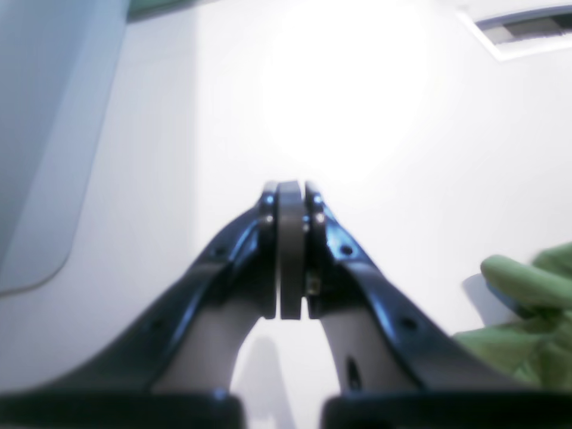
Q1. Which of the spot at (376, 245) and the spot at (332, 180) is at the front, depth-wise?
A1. The spot at (376, 245)

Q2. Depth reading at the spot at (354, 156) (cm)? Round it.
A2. 28 cm

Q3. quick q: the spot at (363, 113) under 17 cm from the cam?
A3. No

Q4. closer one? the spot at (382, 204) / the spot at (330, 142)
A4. The spot at (382, 204)

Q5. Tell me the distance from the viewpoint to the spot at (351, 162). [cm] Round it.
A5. 28 cm

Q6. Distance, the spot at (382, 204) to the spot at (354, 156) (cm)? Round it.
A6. 5 cm

